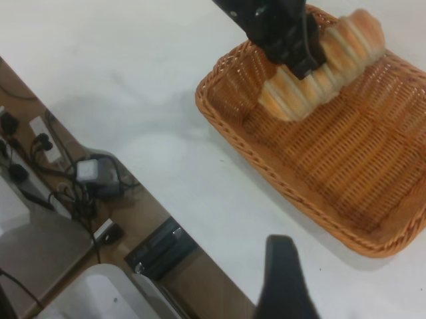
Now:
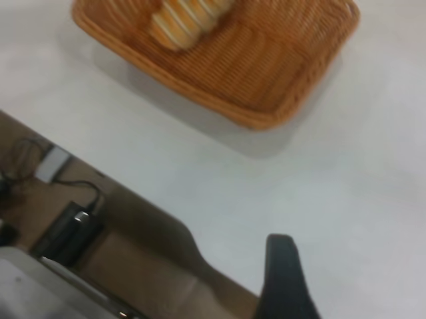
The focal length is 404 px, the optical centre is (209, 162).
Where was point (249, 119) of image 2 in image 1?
[352, 242]
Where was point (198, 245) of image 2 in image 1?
out of view
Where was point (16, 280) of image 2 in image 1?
[114, 300]
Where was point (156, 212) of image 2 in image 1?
hidden
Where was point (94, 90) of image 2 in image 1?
[205, 161]
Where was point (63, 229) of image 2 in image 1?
[161, 241]
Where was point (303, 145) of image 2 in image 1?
[411, 263]
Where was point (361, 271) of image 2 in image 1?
out of view
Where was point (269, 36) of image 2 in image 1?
[392, 132]
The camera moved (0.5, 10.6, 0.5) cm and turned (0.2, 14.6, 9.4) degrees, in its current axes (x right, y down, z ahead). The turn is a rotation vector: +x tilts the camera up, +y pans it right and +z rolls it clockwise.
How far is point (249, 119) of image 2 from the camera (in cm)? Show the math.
Same point in image 1: (352, 242)
Lens distortion: small
Corrected for the turn = (352, 242) rotated by (-0.2, -14.6, -9.4) degrees = (254, 224)
Disparity in y = 224 − 119 = 105 px
Pixels from centre = 224 − 162 = 62 px
Depth = (focal length × move down − pixels from centre × move ahead) / disparity = (404 × 10.6 − 62 × 0.5) / 105 = (4282.4 − 31) / 105 = 4251.4 / 105 = 40.5 cm
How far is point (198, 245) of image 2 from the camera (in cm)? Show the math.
Same point in image 1: out of view, so can't triangulate
Depth ≈ 45.4 cm
